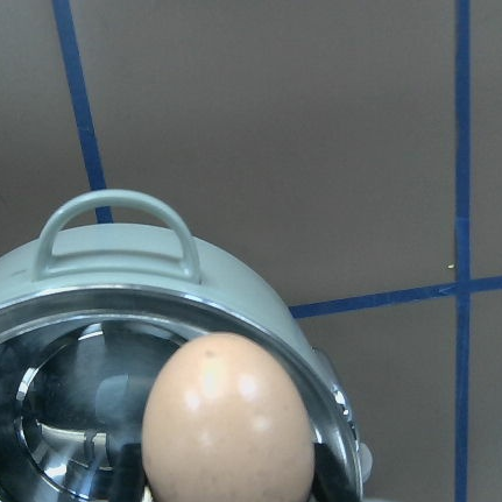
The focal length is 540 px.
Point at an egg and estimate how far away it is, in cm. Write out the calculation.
Location: (227, 430)
Edge pixels: (142, 446), (312, 446)
Span in the image = 312 - 142 = 170 px
Physical span ≈ 4.4 cm
Distance = focal length · physical span / span in the image = 540 · 4.4 / 170 = 14.0 cm
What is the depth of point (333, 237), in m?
0.36
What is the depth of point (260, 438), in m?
0.13
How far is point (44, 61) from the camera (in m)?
0.32
